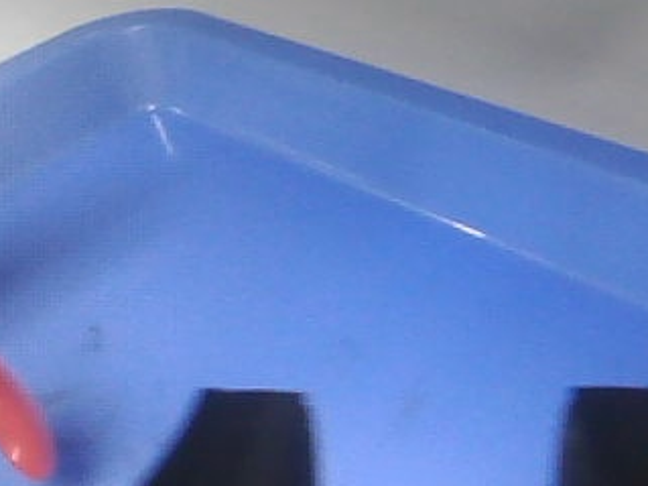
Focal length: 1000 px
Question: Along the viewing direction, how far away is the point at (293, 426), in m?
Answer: about 0.101 m

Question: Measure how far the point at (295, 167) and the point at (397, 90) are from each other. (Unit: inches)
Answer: about 2.0 in

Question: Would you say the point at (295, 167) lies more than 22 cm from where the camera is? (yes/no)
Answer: yes

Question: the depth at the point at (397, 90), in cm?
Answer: about 28.1 cm

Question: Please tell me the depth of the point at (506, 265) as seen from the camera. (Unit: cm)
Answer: about 26.2 cm

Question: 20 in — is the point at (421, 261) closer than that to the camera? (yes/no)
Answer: yes

